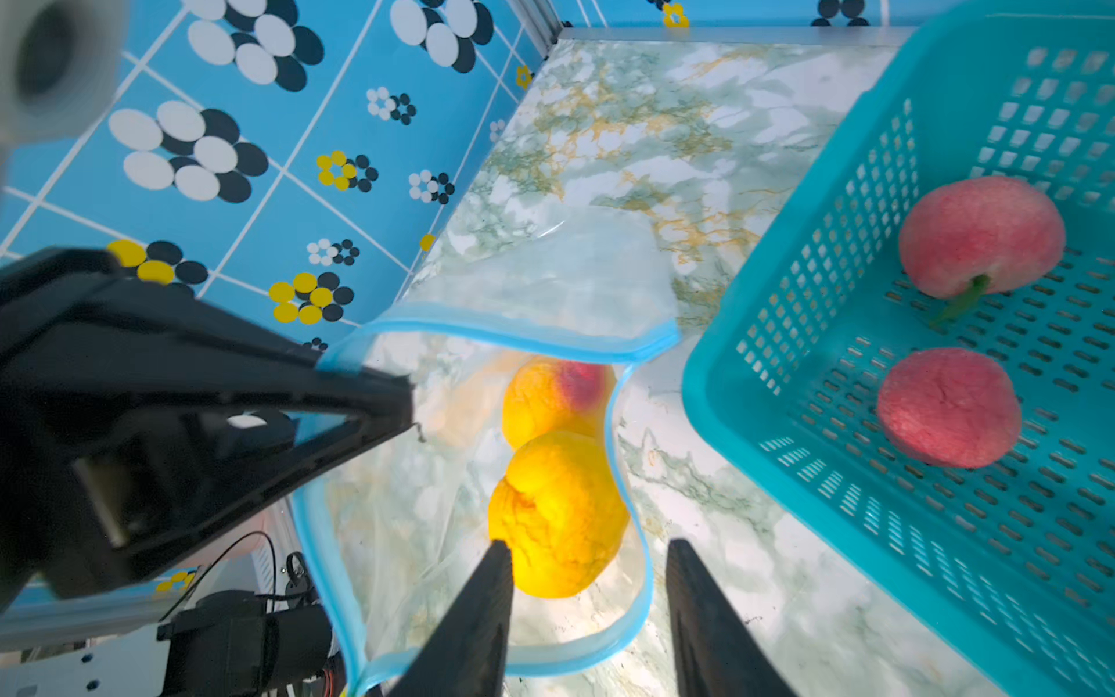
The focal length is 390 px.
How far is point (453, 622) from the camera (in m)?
0.067
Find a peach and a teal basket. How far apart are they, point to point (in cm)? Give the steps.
Peach: at (950, 415), depth ≈ 19.8 cm
Teal basket: at (989, 548), depth ≈ 21.4 cm
Difference in the image plane ≈ 8.0 cm
Depth difference = 21.4 - 19.8 = 1.6 cm
Straight-line distance = sqrt(difference in the image plane^2 + depth difference^2) = sqrt(8.0^2 + 1.6^2) = 8.2 cm
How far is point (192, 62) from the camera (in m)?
0.397
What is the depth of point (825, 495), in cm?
18.1
